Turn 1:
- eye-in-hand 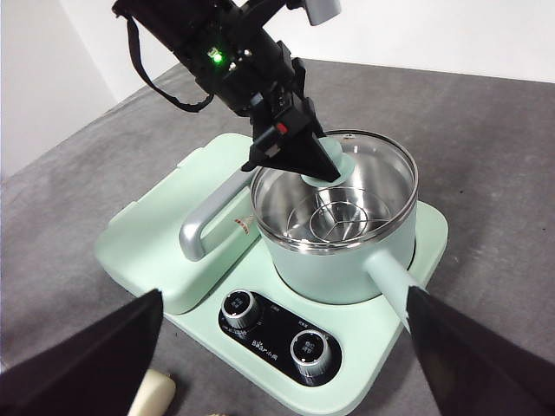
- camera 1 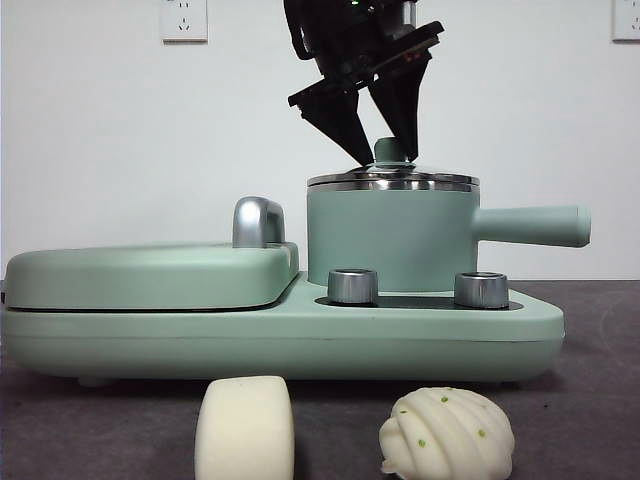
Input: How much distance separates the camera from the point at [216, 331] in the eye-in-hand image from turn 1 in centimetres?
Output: 38.4
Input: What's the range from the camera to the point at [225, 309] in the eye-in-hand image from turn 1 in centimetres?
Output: 37.7
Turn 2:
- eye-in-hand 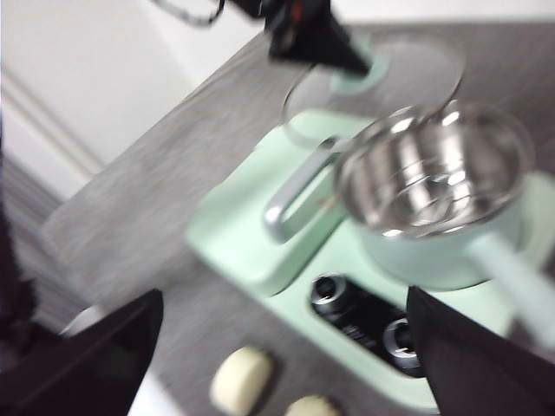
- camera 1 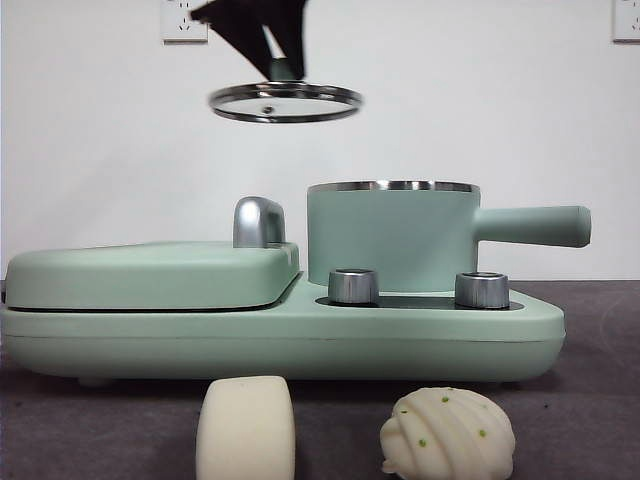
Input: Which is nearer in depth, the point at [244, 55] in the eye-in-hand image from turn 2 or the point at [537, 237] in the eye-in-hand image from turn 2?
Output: point at [537, 237] in the eye-in-hand image from turn 2
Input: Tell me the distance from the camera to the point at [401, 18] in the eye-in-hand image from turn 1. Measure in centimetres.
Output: 71.3
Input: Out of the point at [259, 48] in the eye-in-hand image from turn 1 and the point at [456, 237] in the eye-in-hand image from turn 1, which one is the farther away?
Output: point at [456, 237] in the eye-in-hand image from turn 1
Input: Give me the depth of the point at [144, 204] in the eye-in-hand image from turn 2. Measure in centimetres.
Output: 71.2
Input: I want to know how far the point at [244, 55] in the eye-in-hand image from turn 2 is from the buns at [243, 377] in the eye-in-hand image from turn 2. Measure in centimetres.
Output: 80.2
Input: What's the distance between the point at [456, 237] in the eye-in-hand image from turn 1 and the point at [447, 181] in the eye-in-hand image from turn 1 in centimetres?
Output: 9.8
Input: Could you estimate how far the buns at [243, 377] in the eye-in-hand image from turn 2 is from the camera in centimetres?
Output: 38.4
